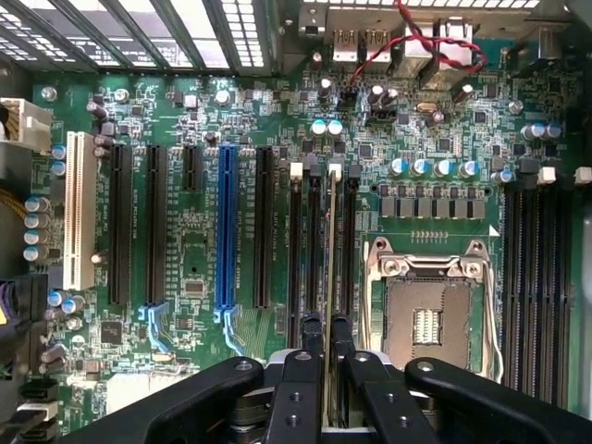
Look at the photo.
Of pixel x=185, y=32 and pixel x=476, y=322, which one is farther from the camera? Comparing pixel x=185, y=32 and pixel x=476, y=322, the more distant object is pixel x=476, y=322.
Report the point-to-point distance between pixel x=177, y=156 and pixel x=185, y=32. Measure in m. Measured point to point, pixel x=177, y=156 and pixel x=185, y=32 are 0.068 m apart.
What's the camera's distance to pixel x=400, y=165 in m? Seen from the camera, pixel x=400, y=165 lies at a depth of 0.203 m.
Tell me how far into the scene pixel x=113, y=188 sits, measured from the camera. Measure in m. Relative to the camera, pixel x=113, y=188 sits at a depth of 0.199 m.
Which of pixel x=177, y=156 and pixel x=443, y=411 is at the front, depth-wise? Of pixel x=177, y=156 and pixel x=443, y=411, the lower depth value goes to pixel x=443, y=411.
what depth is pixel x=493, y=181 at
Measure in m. In camera coordinates, pixel x=493, y=181 has a depth of 0.211 m.
